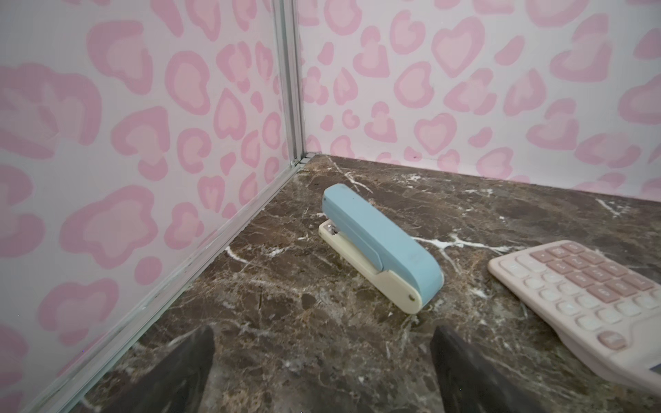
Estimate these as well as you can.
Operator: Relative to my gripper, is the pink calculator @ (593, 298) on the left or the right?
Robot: I'd say right.
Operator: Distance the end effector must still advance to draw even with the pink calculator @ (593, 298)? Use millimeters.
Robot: Close to 81 mm.
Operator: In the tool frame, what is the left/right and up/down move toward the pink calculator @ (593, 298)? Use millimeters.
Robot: Move the gripper 237 mm to the right and 69 mm down.
